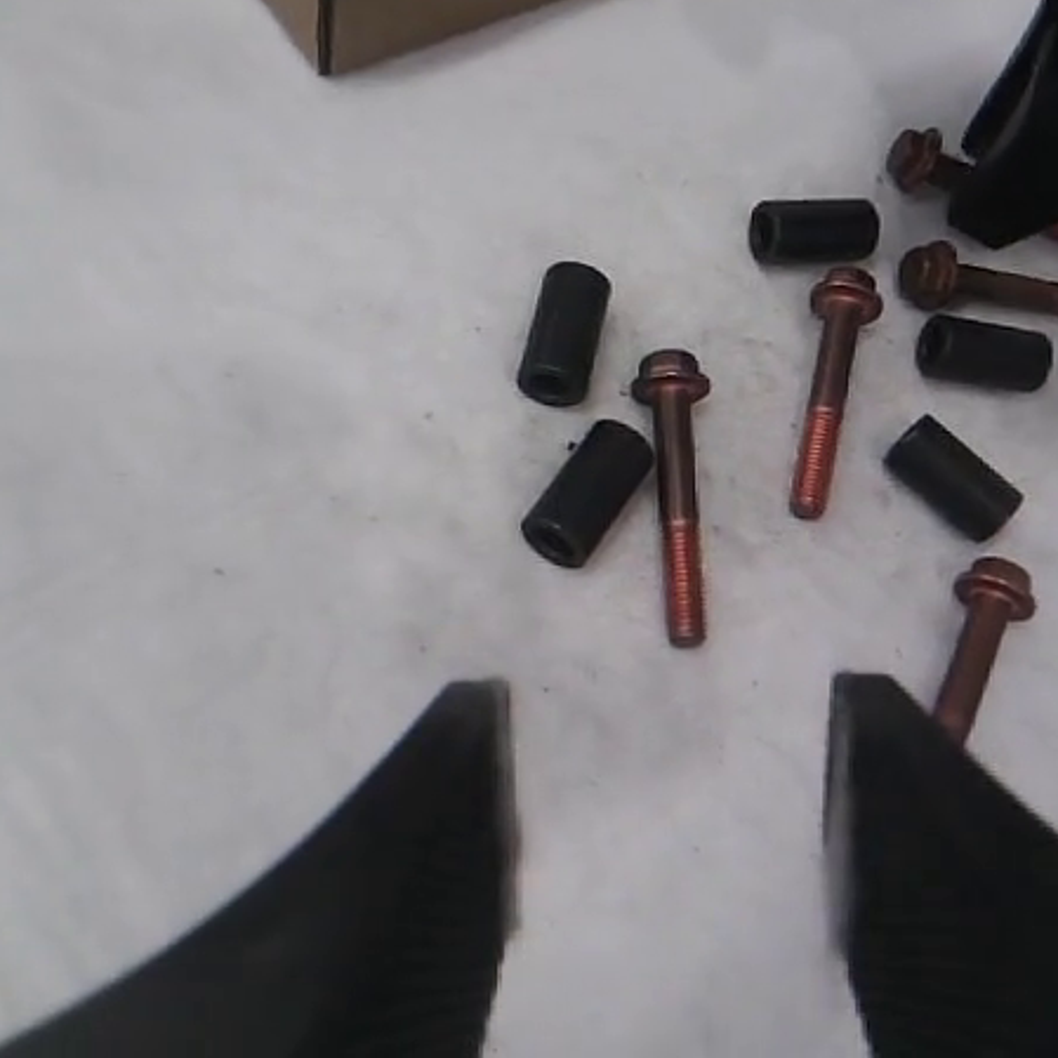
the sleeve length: 3.7 cm
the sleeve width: 1.8 cm
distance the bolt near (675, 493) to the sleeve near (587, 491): 2.3 cm
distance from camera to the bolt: 27.7 cm
